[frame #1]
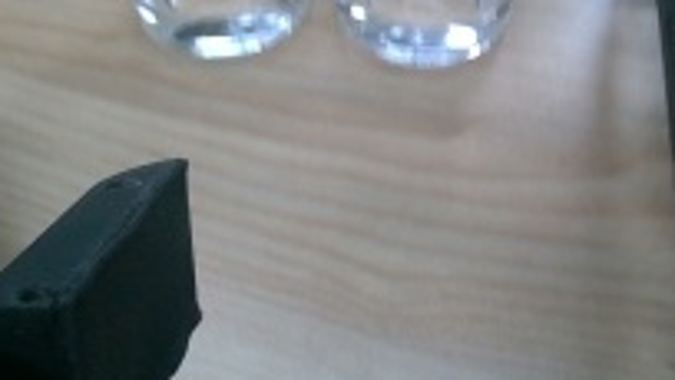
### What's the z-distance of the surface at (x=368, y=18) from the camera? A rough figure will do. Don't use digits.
Twenty-four centimetres.

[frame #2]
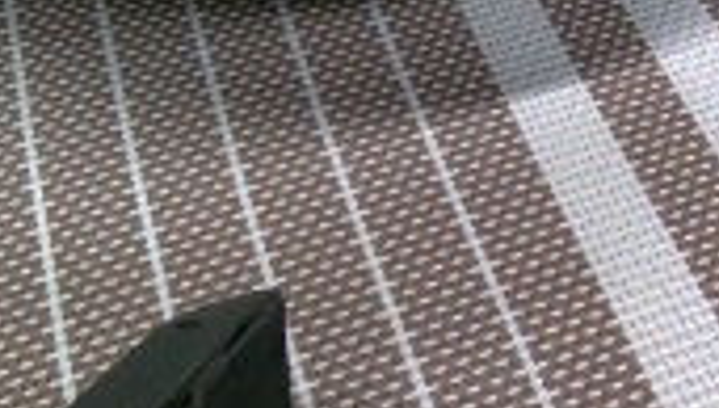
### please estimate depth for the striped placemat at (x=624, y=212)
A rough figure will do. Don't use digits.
Eleven centimetres.

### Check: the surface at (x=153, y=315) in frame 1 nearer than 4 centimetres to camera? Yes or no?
No.

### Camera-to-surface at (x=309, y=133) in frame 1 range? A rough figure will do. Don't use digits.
Twenty-three centimetres.

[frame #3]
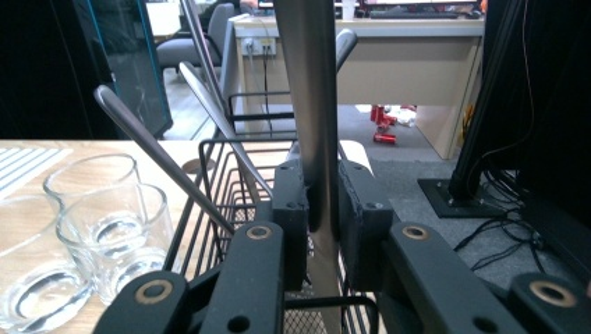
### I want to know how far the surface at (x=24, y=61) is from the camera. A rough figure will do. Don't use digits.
One hundred twenty-one centimetres.

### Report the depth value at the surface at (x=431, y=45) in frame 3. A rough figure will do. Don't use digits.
One hundred forty-eight centimetres.

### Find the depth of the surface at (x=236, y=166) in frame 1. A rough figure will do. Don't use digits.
Twenty-two centimetres.

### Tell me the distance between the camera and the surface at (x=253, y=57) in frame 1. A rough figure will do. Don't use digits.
Twenty-five centimetres.

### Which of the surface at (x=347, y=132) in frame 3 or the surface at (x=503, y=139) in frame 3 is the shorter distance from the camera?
The surface at (x=503, y=139) in frame 3.

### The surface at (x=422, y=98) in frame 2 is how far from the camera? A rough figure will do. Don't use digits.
Thirteen centimetres.

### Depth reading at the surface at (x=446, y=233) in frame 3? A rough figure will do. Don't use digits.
One hundred twenty-five centimetres.

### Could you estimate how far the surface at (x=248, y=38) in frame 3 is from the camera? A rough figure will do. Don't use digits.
One hundred forty-eight centimetres.

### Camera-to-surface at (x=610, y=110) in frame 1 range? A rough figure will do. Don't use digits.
Twenty-two centimetres.

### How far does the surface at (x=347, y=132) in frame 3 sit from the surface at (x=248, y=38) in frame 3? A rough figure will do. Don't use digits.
Ninety-six centimetres.

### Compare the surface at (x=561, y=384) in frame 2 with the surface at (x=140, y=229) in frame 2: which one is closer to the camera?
The surface at (x=561, y=384) in frame 2.

